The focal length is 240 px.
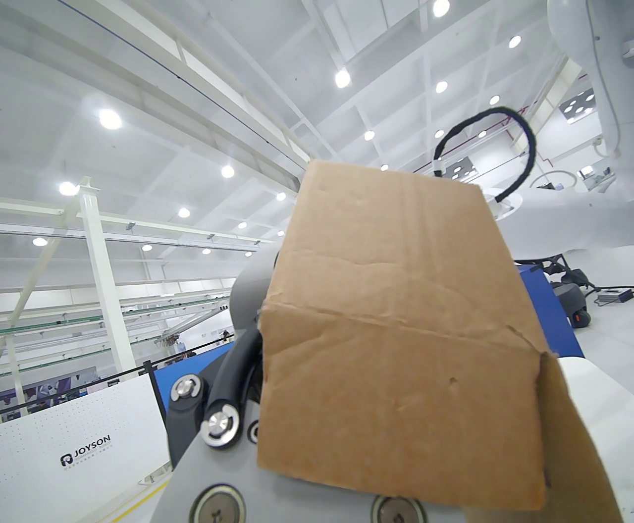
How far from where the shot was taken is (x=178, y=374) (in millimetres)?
2720

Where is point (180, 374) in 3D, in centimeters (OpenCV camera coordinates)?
(-151.6, 125.3, 274.5)

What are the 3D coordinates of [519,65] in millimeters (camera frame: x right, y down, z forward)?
(8502, -8202, 8527)

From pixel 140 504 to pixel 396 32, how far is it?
10808 mm

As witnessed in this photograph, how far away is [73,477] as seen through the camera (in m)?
1.649

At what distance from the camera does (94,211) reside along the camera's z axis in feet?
9.526

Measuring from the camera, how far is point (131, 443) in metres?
2.085

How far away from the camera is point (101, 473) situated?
180.7 cm

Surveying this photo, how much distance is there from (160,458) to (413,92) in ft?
38.836

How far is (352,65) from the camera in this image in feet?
22.791

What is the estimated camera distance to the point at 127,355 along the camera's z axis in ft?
8.363

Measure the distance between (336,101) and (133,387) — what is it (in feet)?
28.176

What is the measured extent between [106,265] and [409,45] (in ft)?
30.330

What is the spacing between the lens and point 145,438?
86.34 inches

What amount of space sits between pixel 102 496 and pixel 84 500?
13.6 cm

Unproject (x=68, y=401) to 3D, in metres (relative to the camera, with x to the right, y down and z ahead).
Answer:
(-2.065, 1.148, 1.857)

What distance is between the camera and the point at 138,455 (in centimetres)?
208.3

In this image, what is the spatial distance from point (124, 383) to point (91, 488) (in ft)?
2.878
